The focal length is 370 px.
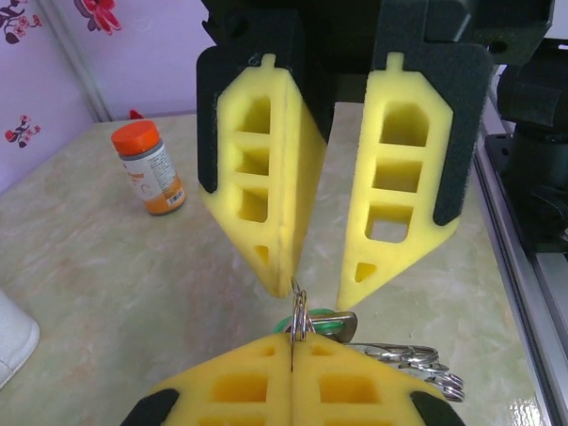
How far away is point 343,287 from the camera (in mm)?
98

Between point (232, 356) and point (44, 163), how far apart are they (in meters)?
0.747

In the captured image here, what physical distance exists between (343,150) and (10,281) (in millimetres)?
442

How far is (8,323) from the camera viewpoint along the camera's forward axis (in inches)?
12.52

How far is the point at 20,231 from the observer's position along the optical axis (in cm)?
50.6

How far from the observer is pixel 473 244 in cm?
34.2

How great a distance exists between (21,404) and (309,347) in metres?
0.334

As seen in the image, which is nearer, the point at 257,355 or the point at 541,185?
the point at 257,355

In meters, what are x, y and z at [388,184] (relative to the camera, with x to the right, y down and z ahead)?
(0.027, -0.007, 0.096)

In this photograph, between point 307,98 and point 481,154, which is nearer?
point 307,98

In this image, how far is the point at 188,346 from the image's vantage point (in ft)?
1.028

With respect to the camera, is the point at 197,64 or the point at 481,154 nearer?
the point at 197,64

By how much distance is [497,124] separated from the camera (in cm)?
49.9

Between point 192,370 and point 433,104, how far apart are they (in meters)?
0.075

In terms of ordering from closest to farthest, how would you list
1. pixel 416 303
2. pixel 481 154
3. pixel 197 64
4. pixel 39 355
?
pixel 197 64 → pixel 416 303 → pixel 39 355 → pixel 481 154

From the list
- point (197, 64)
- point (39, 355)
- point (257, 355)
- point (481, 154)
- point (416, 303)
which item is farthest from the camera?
point (481, 154)

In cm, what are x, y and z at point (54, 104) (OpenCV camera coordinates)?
(-45.2, -21.2, 72.4)

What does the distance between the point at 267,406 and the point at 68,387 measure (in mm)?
321

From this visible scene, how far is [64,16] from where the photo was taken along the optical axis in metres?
0.714

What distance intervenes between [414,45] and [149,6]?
73.5 centimetres

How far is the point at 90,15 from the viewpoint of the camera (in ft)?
2.305

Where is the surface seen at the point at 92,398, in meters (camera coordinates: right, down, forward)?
(-0.152, 0.147, 0.292)

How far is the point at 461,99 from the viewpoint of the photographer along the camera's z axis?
0.079m
